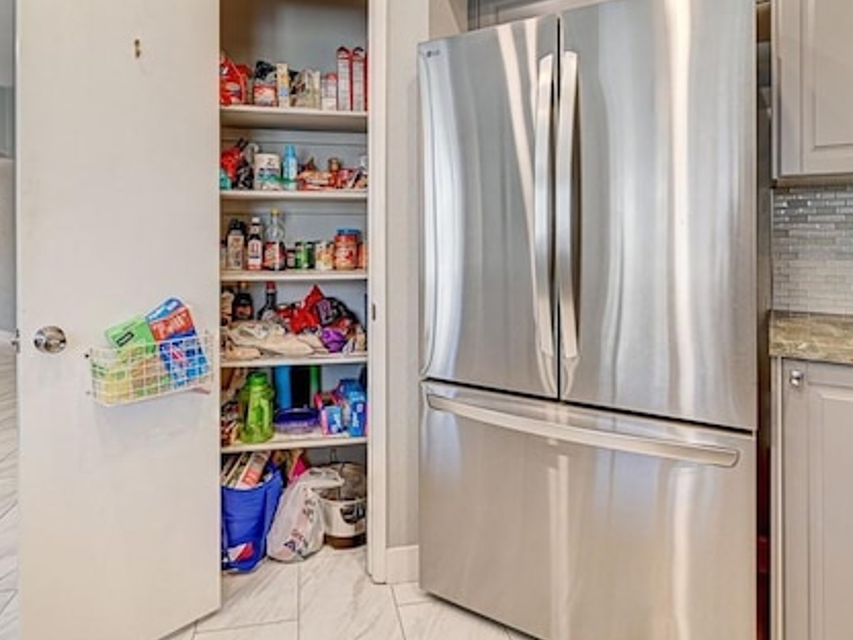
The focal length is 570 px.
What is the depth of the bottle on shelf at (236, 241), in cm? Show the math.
Opposite edges: (234, 218), (234, 270)
Physical size: about 19.9 cm
Size in the image = 270 - 218 = 52 px
Depth = focal length * physical size / size in the image = 570 * 19.9 / 52 = 218.1 cm
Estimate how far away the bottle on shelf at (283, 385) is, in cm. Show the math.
Opposite edges: (282, 365), (284, 411)
Physical size: about 18.5 cm
Size in the image = sqrt((284 - 282)^2 + (411 - 365)^2) = 46 px
Depth = focal length * physical size / size in the image = 570 * 18.5 / 46 = 229.2 cm
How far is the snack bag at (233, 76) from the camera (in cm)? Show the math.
Opposite edges: (225, 53), (224, 105)
Physical size: about 18.8 cm
Size in the image = sqrt((225 - 224)^2 + (105 - 53)^2) = 52 px
Depth = focal length * physical size / size in the image = 570 * 18.8 / 52 = 206.1 cm
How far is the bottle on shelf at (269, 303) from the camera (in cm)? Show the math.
Opposite edges: (273, 281), (266, 320)
Physical size: about 16.3 cm
Size in the image = sqrt((273 - 266)^2 + (320 - 281)^2) = 40 px
Depth = focal length * physical size / size in the image = 570 * 16.3 / 40 = 232.3 cm
